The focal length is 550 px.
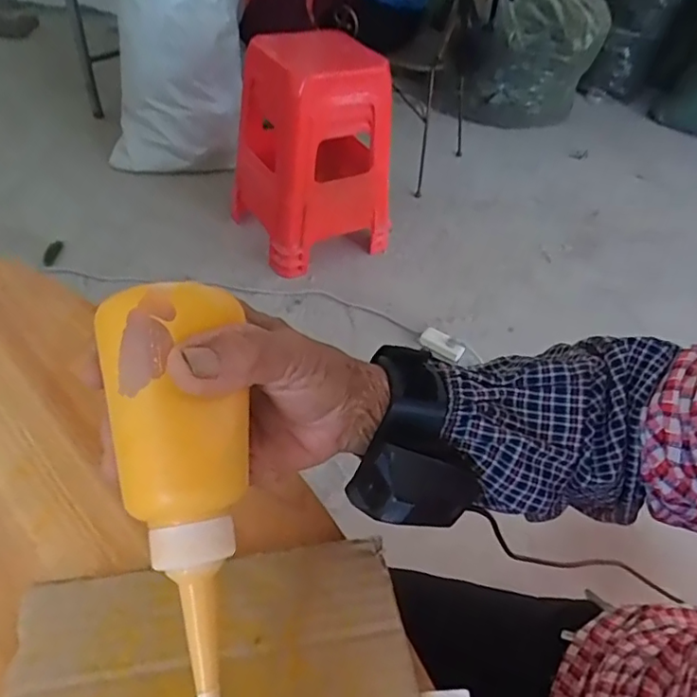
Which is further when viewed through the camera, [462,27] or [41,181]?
[41,181]

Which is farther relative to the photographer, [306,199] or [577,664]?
[306,199]

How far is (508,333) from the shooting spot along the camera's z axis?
5.219 feet

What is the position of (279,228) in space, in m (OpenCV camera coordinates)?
(-0.192, -0.335, 1.541)

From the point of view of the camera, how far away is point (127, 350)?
0.195m

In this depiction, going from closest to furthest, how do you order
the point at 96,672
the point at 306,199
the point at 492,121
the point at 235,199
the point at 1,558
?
the point at 96,672
the point at 1,558
the point at 306,199
the point at 235,199
the point at 492,121

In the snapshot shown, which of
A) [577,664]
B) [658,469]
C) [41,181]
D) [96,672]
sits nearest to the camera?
[96,672]

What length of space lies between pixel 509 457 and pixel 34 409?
0.904 feet

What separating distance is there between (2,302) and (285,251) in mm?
1223

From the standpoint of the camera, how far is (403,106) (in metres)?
1.925

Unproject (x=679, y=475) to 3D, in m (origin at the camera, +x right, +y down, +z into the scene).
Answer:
(0.181, 0.069, 0.301)

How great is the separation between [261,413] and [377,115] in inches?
51.41

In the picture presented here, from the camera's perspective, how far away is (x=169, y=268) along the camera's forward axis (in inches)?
69.41

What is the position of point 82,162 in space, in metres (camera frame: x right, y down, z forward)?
(-0.981, -0.687, 2.036)

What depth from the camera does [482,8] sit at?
1.660 meters

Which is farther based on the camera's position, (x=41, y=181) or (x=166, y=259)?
(x=41, y=181)

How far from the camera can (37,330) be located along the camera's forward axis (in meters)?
0.370

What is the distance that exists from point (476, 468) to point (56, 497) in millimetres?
225

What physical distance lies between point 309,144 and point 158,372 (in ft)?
4.146

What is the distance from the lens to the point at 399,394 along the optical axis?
0.277 m

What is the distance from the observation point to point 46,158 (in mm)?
2042

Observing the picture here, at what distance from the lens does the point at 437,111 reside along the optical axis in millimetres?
2186

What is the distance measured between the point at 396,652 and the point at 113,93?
2.300 meters
